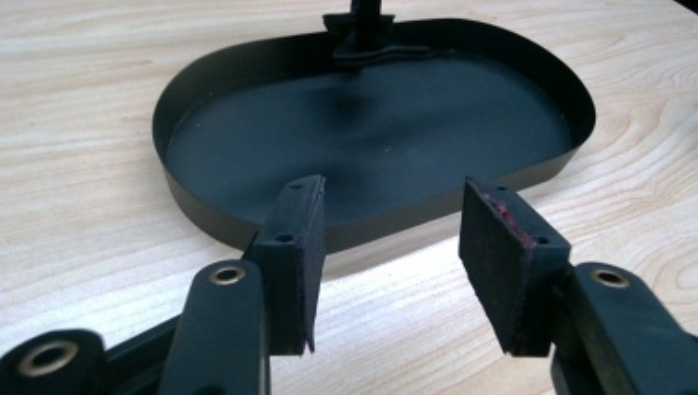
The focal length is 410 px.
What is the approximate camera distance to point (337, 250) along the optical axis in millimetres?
214

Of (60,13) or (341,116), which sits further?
(60,13)

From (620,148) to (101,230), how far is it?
35.3 cm

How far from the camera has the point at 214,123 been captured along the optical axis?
25.8 cm

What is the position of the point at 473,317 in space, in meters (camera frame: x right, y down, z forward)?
(0.063, 0.061, 0.205)

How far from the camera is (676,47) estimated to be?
1.394ft

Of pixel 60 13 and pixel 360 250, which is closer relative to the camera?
pixel 360 250

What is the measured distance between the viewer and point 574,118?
11.93 inches

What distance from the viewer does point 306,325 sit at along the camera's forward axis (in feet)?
0.260

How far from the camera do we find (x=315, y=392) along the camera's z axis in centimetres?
17.5

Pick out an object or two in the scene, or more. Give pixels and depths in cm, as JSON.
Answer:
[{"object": "post", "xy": [367, 41], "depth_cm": 26.9}]

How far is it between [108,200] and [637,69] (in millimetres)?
459

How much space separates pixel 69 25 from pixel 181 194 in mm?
208

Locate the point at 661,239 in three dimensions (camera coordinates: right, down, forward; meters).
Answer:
(0.200, 0.027, 0.253)

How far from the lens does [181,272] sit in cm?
19.8

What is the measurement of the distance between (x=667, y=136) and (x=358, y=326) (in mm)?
306

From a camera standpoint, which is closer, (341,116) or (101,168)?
(101,168)

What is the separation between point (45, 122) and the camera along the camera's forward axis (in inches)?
9.55
